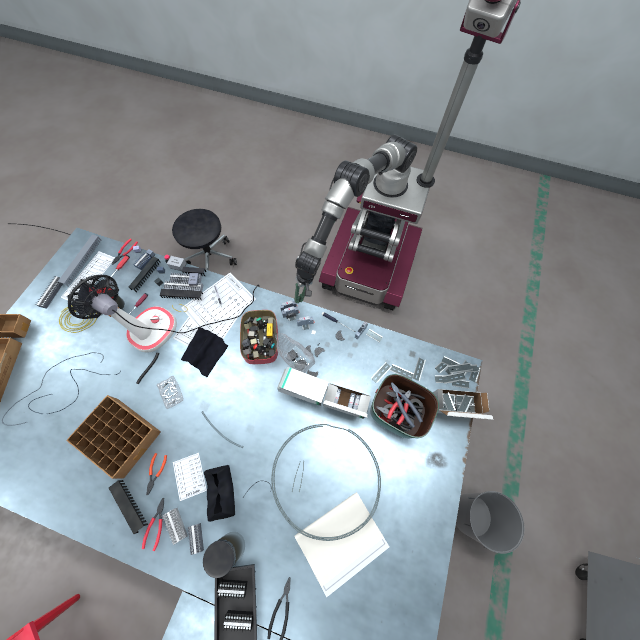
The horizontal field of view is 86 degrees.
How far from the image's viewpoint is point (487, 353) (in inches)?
83.52

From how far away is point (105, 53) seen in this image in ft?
10.411

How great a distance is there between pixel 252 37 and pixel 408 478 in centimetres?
319.5

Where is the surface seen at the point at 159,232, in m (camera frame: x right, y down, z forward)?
(-1.157, -0.631, 2.457)

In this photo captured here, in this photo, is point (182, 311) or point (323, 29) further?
point (323, 29)

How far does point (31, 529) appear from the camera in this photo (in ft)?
5.566

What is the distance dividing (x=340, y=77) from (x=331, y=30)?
30.6cm

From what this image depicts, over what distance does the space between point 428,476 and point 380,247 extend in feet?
4.191

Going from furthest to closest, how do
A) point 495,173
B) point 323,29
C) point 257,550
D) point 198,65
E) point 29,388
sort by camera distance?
point 198,65
point 495,173
point 323,29
point 29,388
point 257,550

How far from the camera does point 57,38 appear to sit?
321.3 cm

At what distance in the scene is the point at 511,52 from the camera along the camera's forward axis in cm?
216.4

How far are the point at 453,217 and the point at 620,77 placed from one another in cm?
120.0

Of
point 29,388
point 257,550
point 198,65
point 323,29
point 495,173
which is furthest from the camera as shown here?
point 198,65

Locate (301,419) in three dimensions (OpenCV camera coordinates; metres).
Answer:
(-0.079, 0.424, 1.454)

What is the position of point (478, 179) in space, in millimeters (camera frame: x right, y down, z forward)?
(1269, -1125, 2727)

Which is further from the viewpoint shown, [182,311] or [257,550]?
[182,311]

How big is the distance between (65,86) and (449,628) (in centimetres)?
485.0

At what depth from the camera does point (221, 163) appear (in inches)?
108.25

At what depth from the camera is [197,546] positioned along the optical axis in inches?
48.97

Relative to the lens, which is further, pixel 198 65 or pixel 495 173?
pixel 198 65

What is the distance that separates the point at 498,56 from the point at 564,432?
7.776 ft

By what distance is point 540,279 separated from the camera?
235.1 centimetres

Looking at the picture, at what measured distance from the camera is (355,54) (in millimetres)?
2478
